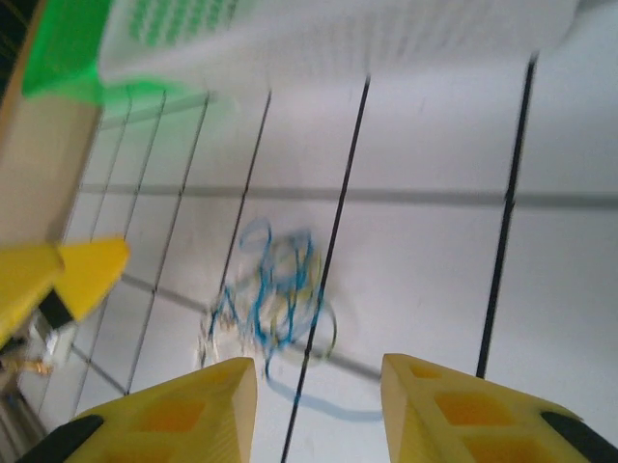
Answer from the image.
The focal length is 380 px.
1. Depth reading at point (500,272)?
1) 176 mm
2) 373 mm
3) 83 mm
1) 176 mm
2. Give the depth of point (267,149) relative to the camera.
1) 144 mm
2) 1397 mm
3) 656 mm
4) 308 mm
4) 308 mm
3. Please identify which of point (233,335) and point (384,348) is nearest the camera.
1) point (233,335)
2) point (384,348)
2) point (384,348)
